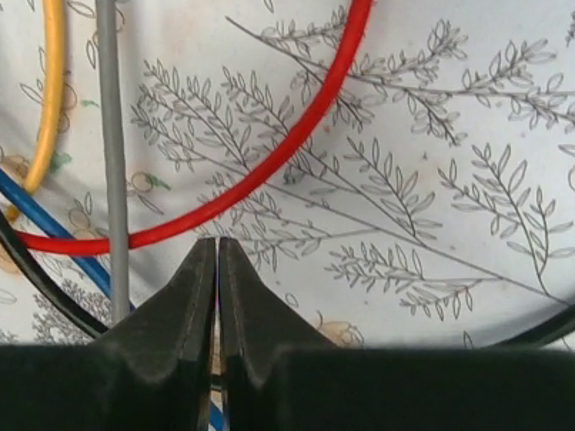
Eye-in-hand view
Input: Identify whichever of the point at (256, 6) and the point at (401, 304) lies farther from the camera.
[A] the point at (401, 304)
[B] the point at (256, 6)
Output: [A] the point at (401, 304)
Input: dist the point at (177, 12) to the point at (401, 304)?
[A] 25.0 centimeters
[B] 5.9 centimeters
[C] 51.5 centimeters
[D] 12.2 centimeters
Output: [D] 12.2 centimeters
Input: From where this photo was taken, how far away is the point at (191, 163)?
[A] 19.2 centimeters
[B] 11.7 centimeters
[C] 7.1 centimeters
[D] 4.3 centimeters
Output: [A] 19.2 centimeters
Input: If I'm looking through this camera, how far away is the point at (448, 343)?
[A] 10.6 centimeters
[B] 5.6 centimeters
[C] 20.0 centimeters
Output: [C] 20.0 centimeters
